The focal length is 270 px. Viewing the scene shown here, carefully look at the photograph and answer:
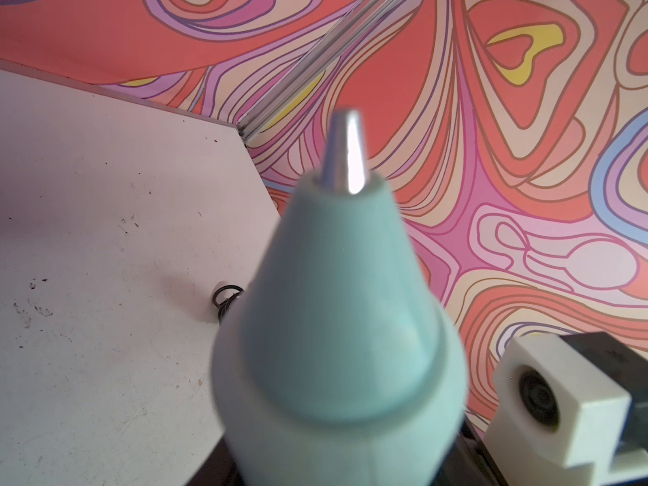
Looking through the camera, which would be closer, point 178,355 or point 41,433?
point 41,433

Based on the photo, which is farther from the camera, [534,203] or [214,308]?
[534,203]

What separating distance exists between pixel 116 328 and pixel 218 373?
11.36 inches

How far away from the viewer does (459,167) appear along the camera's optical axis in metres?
0.51

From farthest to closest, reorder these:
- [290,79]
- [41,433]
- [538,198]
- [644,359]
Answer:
[290,79]
[538,198]
[41,433]
[644,359]

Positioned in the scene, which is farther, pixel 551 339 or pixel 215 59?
pixel 215 59

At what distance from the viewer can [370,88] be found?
554mm

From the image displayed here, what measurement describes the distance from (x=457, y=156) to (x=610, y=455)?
1.593 ft

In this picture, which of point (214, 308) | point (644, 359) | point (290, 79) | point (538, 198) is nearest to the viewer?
point (644, 359)

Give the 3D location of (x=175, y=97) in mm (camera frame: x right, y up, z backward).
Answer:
(-267, 246, -494)

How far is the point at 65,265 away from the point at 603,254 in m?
0.74

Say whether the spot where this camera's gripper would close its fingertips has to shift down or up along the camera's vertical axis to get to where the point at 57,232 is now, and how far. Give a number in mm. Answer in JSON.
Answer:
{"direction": "up", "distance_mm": 59}

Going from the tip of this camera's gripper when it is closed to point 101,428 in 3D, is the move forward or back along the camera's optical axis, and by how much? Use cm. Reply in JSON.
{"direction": "forward", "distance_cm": 14.9}

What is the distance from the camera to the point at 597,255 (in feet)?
1.45

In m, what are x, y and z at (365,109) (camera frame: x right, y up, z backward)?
(0.090, 0.263, -0.565)

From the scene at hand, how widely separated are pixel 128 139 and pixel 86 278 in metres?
0.20

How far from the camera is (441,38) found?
0.49 m

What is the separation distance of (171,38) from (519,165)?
0.59 meters

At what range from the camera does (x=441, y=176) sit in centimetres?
52.3

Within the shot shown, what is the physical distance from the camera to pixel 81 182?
0.32 metres

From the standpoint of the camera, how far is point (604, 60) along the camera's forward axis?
15.75 inches

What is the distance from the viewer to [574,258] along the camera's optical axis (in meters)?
0.45

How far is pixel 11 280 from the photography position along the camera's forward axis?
0.784ft

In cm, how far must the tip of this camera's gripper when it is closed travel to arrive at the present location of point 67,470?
26.5

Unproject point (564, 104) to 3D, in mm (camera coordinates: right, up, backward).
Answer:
(397, 213, -428)

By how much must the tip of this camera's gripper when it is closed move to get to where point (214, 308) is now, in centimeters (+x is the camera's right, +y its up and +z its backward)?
(-15.3, -3.5, -28.6)

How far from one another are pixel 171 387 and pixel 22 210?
8.41 inches
